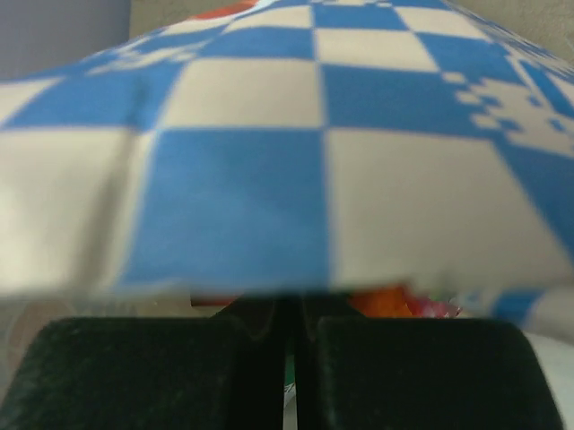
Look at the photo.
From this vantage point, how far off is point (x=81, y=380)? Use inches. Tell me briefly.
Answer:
The photo places point (x=81, y=380) at a depth of 1.2 inches.
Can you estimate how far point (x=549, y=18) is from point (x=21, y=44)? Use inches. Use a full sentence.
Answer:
The actual distance between point (x=21, y=44) and point (x=549, y=18) is close to 21.9 inches.
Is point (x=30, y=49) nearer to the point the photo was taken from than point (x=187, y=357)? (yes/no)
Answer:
No
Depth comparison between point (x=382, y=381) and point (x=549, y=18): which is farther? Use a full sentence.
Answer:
Of point (x=382, y=381) and point (x=549, y=18), the more remote from the camera is point (x=549, y=18).
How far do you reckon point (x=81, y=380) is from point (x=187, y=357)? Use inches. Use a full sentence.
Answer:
The segment joining point (x=81, y=380) and point (x=187, y=357) has a length of 0.4 inches.
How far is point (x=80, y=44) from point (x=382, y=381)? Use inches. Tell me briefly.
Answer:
Between point (x=80, y=44) and point (x=382, y=381), the distance is 23.8 inches.
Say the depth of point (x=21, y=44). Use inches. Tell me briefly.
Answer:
From the lens, point (x=21, y=44) is about 17.1 inches away.
